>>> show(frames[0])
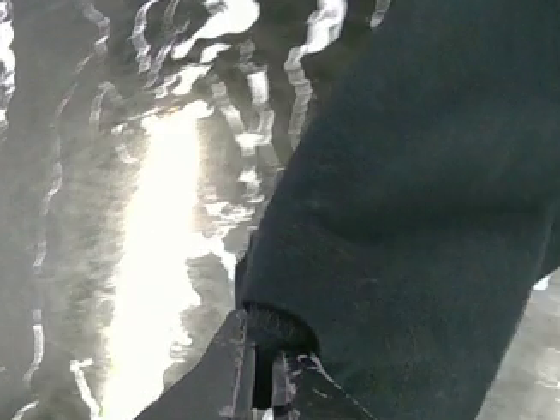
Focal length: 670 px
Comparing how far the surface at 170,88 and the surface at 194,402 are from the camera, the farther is the surface at 170,88.
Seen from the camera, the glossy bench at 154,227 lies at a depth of 39.4 cm.
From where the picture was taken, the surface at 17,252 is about 39.8 cm away.
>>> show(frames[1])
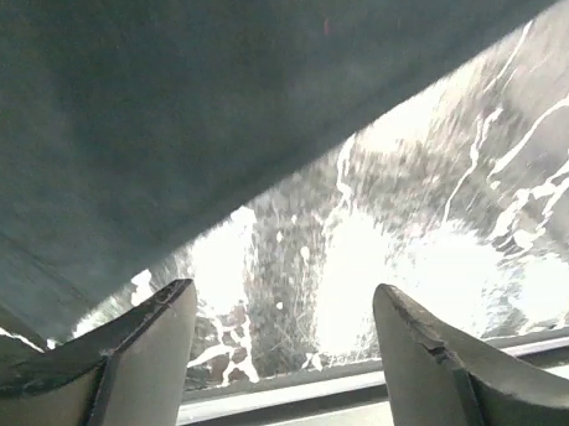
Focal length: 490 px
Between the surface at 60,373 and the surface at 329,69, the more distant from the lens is the surface at 329,69.
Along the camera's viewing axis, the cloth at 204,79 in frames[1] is 14.0 cm out.
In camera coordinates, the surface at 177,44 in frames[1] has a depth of 13.3 cm.
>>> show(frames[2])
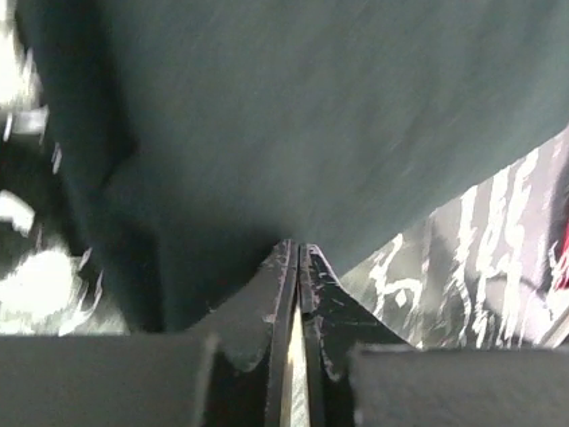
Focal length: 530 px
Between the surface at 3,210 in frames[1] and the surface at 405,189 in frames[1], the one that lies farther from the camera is the surface at 405,189 in frames[1].
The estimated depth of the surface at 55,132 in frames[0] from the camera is 38.8 cm.
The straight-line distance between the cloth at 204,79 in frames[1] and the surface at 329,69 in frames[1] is 3.8 cm.
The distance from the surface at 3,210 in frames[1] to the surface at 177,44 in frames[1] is 7.3 cm.
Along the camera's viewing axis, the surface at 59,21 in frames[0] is 38.0 cm out.
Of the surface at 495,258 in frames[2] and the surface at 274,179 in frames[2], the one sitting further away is the surface at 495,258 in frames[2].
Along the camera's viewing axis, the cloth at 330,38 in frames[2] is 15.5 cm out.
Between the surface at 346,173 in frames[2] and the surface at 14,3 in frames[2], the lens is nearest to the surface at 14,3 in frames[2].
